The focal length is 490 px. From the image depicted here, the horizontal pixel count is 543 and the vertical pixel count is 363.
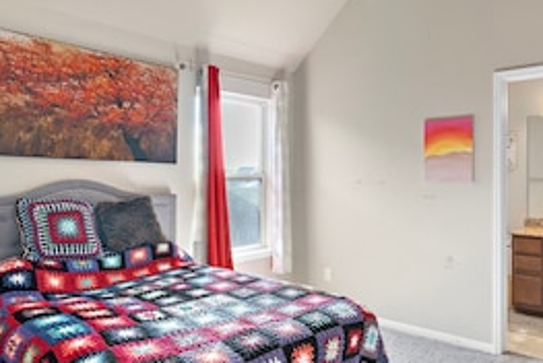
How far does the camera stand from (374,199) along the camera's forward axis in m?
4.21

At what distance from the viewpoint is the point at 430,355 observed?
345 centimetres

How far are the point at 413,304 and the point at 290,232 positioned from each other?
1384mm

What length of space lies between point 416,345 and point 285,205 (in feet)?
5.77

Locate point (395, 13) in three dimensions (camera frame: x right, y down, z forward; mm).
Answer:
(1077, -1427, 3989)

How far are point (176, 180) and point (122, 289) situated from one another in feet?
4.50

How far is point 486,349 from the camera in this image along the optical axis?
3448 millimetres

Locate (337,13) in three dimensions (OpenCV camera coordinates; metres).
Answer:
(0.64, -1.55, 4.39)

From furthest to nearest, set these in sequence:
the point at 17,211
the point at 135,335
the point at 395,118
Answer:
the point at 395,118
the point at 17,211
the point at 135,335

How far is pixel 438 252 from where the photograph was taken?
3759mm

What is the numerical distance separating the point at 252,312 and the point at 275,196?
2.47 metres

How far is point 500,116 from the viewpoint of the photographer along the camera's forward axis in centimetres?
338

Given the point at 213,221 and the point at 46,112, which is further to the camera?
the point at 213,221

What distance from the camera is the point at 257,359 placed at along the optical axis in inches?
73.5

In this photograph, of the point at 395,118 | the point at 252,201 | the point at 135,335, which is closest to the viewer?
the point at 135,335

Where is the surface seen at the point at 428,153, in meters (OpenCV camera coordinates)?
(1.29, -0.23, 3.79)

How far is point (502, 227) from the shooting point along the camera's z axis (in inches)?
134

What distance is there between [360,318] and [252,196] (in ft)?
8.59

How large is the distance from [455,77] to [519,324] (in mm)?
2251

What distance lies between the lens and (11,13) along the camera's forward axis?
10.8ft

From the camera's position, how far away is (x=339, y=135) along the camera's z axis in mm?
4475

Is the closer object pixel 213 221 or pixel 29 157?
pixel 29 157

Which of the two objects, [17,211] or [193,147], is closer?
[17,211]
